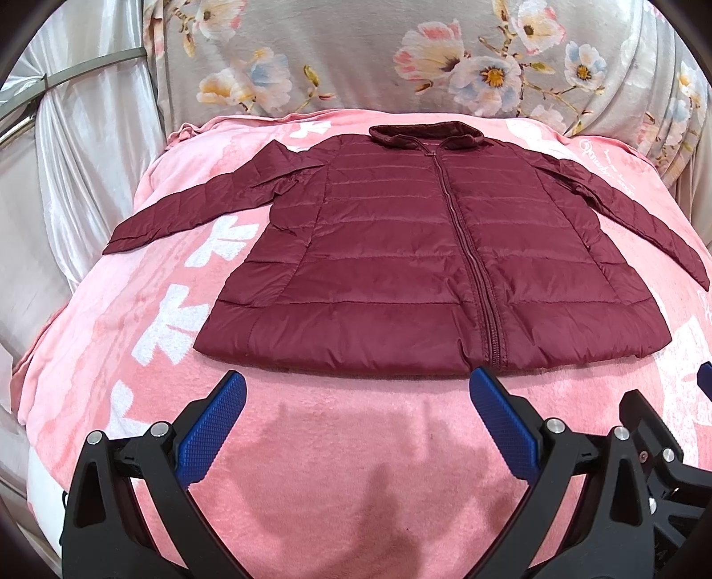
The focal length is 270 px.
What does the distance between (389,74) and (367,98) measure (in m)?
0.097

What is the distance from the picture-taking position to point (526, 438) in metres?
0.061

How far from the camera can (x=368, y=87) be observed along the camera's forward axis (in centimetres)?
57.4

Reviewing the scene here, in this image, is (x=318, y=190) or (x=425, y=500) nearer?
(x=425, y=500)

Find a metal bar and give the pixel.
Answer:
(80, 76)

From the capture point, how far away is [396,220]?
308 millimetres

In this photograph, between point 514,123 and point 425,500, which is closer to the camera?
point 425,500

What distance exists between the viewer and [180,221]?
15.97 inches

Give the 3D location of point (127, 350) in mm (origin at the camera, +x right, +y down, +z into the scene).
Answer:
(-275, 75, 235)

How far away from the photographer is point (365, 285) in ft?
0.775

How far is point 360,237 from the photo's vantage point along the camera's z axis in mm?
291

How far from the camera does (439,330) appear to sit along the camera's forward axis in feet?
0.631

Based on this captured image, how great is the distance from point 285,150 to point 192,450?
0.523 m

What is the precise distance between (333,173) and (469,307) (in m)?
0.328

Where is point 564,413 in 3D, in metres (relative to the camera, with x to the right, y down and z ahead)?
(0.160, 0.096, 0.146)

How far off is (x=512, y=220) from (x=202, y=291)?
1.260 ft

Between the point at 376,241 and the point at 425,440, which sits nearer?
the point at 425,440

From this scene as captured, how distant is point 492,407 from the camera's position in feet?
0.285
